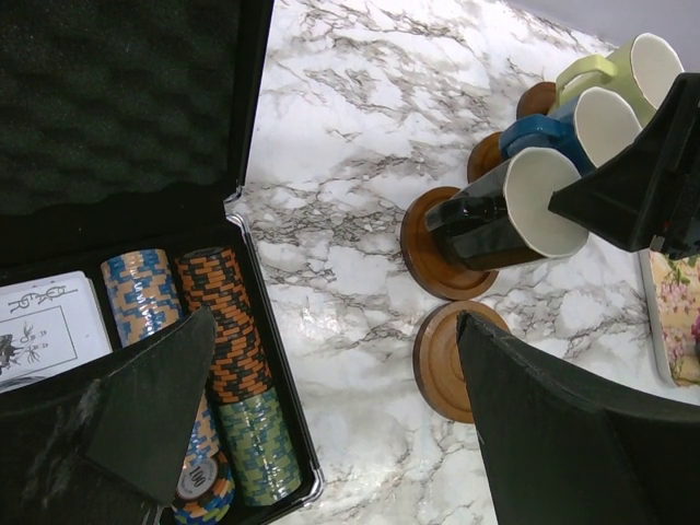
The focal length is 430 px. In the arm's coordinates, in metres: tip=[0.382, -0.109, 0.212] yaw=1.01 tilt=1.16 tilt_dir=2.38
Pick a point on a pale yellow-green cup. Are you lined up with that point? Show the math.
Pale yellow-green cup: pixel (640, 70)
Where the gripper would land if lowered straight down: (251, 345)
Error right in the image ≈ 0.324 m
Error up in the image ≈ 0.248 m
Image right, in the arm's axes = (cos(yaw), sin(yaw)) = (cos(1.01), sin(1.01)) = (0.532, 0.847)
Image up, in the arm's axes = (-sin(yaw), cos(yaw)) = (-0.847, 0.532)
Move = error right × image right + error up × image up = 0.324 × (0.532, 0.847) + 0.248 × (-0.847, 0.532) = (-0.038, 0.406) m
New position = tip + move = (0.382, -0.109) + (-0.038, 0.406) = (0.344, 0.297) m
Distance to move = √((-0.038)² + 0.406²) = 0.408 m
Lined up (within 0.02 m)? 0.408 ≥ 0.02, so no
